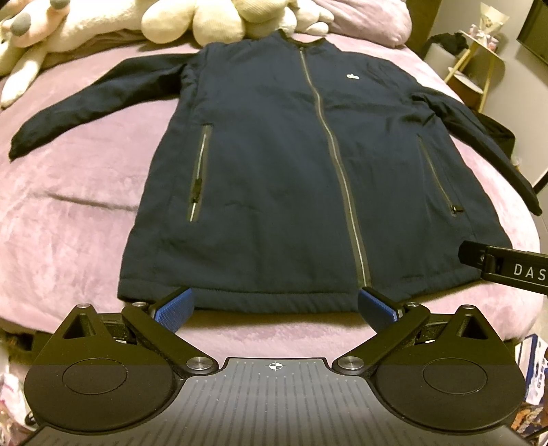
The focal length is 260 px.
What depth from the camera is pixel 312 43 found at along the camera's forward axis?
23.55 inches

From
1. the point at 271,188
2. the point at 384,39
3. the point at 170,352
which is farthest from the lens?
the point at 384,39

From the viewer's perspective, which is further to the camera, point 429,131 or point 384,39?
point 384,39

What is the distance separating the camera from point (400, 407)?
0.041m

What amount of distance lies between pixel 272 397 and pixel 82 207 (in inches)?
13.82

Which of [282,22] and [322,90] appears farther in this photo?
[282,22]

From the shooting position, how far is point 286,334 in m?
0.232

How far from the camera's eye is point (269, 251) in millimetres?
252

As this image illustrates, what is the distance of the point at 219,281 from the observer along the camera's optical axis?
0.232 m

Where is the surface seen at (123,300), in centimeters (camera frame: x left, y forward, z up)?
(14.8, 21.3, -7.2)

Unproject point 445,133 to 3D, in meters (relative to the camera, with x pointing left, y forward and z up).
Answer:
(-0.333, 0.395, 0.181)

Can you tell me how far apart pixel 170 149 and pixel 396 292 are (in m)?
0.321

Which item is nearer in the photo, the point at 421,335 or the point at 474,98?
the point at 421,335

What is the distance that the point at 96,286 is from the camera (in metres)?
0.233

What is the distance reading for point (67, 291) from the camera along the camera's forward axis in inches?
8.69

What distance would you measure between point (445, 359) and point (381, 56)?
0.909 meters

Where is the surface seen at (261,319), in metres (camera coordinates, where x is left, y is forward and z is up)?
(0.013, 0.238, -0.090)

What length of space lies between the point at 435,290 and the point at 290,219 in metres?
0.195

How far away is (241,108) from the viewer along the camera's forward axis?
36.8cm

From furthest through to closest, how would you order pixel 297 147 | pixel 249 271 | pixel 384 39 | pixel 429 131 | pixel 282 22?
pixel 384 39
pixel 282 22
pixel 429 131
pixel 297 147
pixel 249 271

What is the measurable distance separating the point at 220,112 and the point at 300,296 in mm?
291

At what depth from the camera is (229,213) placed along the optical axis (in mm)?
268

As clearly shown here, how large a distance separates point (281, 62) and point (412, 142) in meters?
0.334
